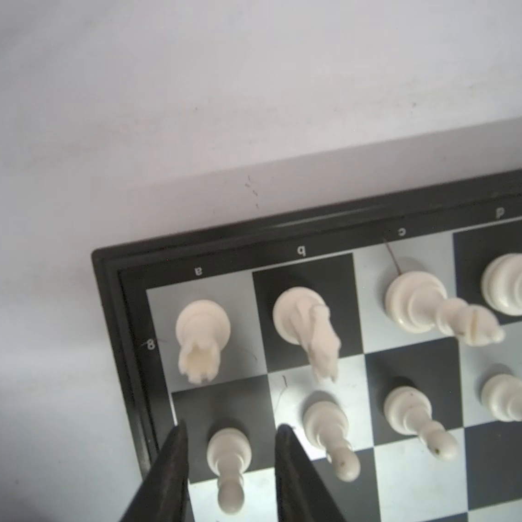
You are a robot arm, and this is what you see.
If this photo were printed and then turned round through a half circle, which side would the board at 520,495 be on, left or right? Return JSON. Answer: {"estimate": "left"}
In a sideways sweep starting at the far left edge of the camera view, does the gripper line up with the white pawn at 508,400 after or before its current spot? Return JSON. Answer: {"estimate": "after"}
